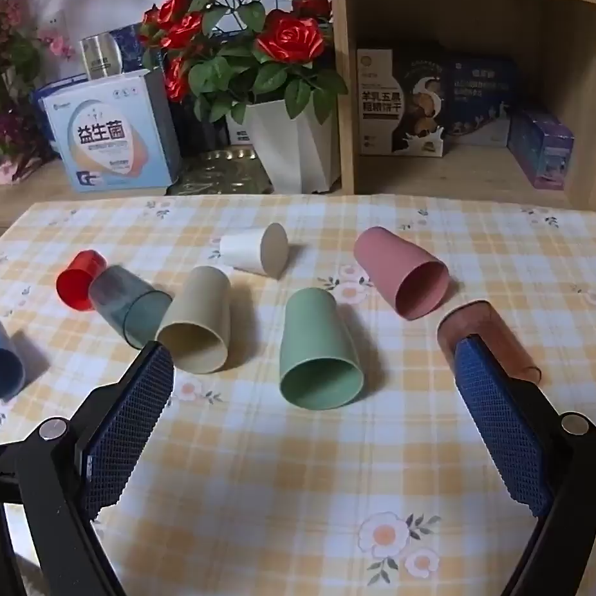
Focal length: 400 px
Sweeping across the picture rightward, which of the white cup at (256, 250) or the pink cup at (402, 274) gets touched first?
the white cup
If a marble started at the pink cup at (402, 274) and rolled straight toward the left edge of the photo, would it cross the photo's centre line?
yes
